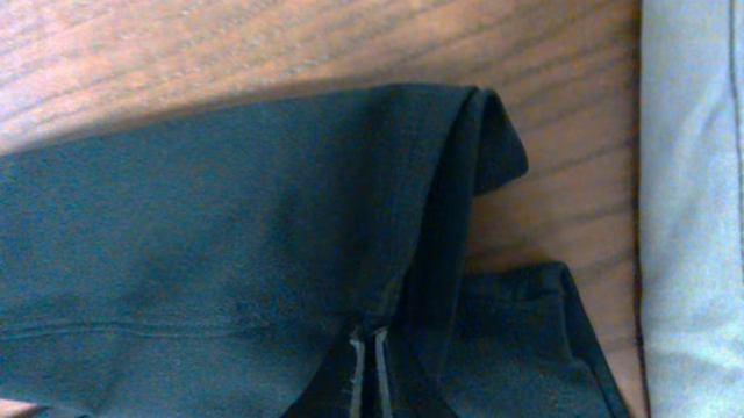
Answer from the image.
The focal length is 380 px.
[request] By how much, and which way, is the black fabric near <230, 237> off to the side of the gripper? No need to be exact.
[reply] 4 cm left.
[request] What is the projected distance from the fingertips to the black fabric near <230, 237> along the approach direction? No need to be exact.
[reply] 3 cm.
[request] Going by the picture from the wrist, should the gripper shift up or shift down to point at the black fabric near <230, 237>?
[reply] Up.
